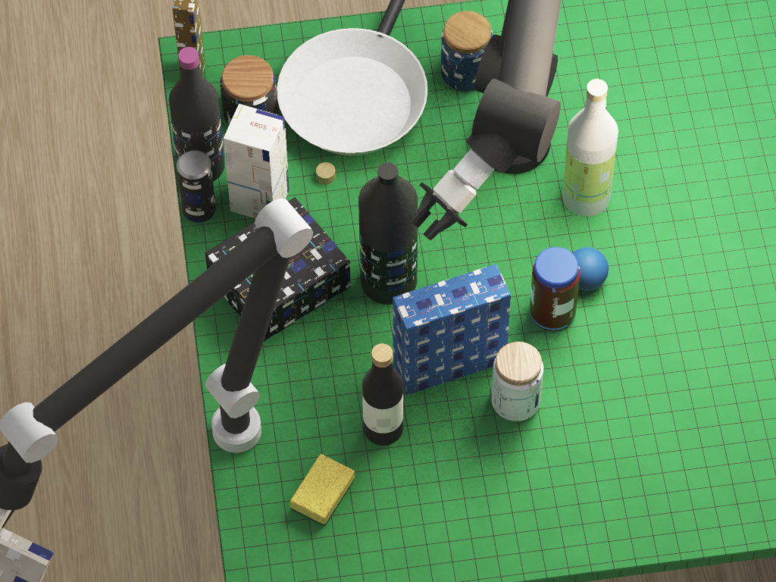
| depth of point [647, 536] | 4.21 m |
| the jar seen at [248, 86] range from camera | 4.50 m |
| estimated 3D distance, the bottle seen at [383, 398] to the jar seen at [248, 86] | 0.62 m |
